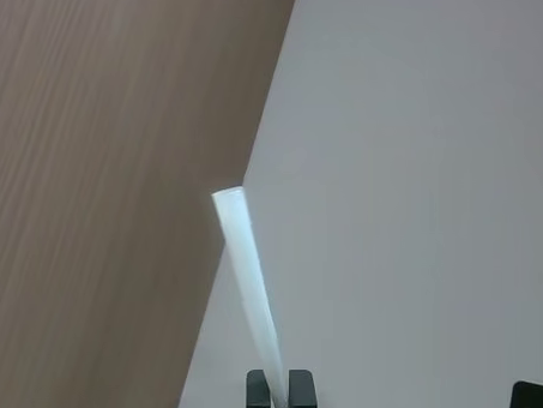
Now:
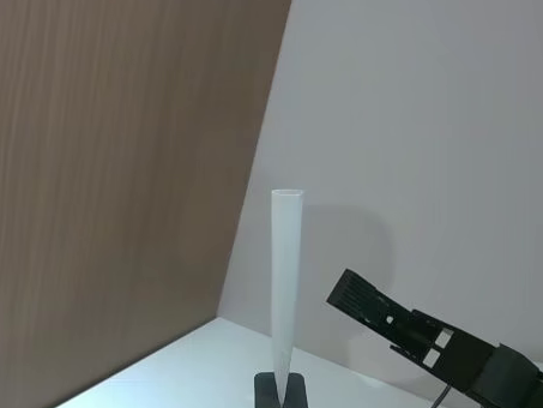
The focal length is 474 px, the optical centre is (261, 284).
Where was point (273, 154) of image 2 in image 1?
[218, 330]
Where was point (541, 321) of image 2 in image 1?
out of view
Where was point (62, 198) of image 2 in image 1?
[1, 377]
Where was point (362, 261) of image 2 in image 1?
out of view
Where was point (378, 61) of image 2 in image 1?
[313, 253]
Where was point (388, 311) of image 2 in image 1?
moved
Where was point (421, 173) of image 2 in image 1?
[357, 351]
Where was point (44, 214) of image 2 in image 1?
out of view
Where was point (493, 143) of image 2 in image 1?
[419, 325]
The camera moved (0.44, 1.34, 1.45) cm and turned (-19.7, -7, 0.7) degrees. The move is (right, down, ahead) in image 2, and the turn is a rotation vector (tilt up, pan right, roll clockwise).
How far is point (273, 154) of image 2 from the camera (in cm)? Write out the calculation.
Match in image 1: (218, 330)
Lens distortion: small
Without the rotation = (218, 330) rotated by (19.7, 7, -0.7) degrees = (276, 165)
Parallax in y = 165 − 154 = 11 px
Pixels from centre = 165 − 284 = -119 px
Depth = (focal length × move down − pixels from centre × move ahead) ÷ parallax = (474 × 1.34 − (-119) × 1.45) ÷ 11 = (635.16 − (-172.55)) ÷ 11 = 807.71 ÷ 11 = 73.4 cm
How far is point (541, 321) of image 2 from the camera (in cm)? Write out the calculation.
Match in image 1: out of view, so can't triangulate
Estimated depth ≈ 68.1 cm
